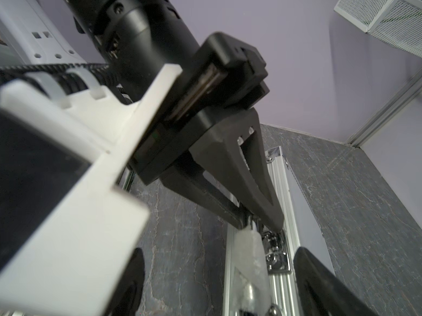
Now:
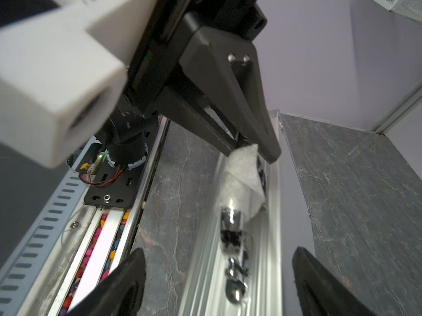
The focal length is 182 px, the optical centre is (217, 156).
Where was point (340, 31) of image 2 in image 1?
[319, 49]
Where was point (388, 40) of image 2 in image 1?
[363, 60]
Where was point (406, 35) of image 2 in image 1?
[378, 56]
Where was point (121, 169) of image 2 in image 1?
moved
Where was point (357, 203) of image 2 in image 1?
[338, 216]
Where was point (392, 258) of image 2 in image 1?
[371, 271]
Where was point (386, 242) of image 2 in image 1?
[365, 255]
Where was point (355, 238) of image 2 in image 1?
[337, 251]
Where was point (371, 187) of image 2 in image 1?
[350, 199]
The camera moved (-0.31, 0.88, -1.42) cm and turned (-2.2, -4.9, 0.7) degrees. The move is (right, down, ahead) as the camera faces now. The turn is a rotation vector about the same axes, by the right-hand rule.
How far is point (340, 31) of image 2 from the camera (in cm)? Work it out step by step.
In image 1: (319, 49)
Lens distortion: small, but non-square pixels can throw off triangulation
Depth by eye ~ 47.5 cm
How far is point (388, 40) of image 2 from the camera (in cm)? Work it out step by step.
In image 1: (363, 60)
Lens distortion: small, but non-square pixels can throw off triangulation
Depth by eye ~ 48.8 cm
